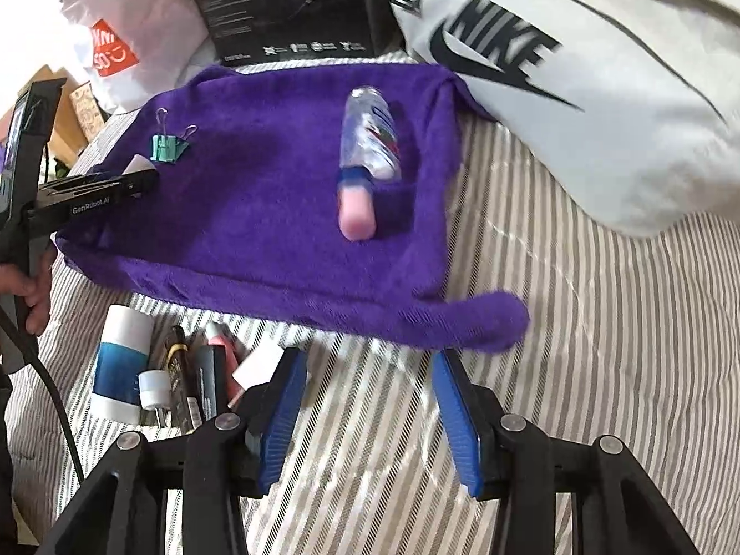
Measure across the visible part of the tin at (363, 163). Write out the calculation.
Actual size ≈ 3.7 cm
Opposite edges: (339, 162), (399, 165)
Apparent size = sqrt((399 - 339)^2 + (165 - 162)^2) = 60 px
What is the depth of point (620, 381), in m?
0.144
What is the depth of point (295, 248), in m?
0.206
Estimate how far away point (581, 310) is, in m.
0.166
